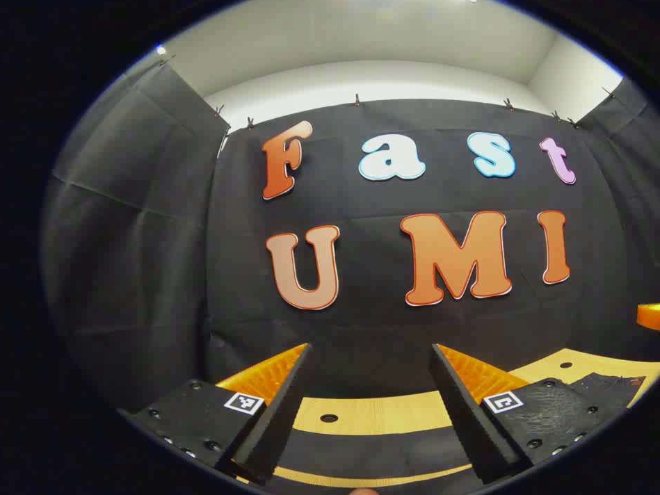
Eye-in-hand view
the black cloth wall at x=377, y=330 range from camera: 57.2 cm
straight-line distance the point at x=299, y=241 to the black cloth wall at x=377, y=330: 37.1 cm
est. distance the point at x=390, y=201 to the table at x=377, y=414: 69.6 cm
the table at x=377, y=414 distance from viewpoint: 44.3 cm
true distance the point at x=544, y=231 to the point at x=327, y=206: 69.9 cm
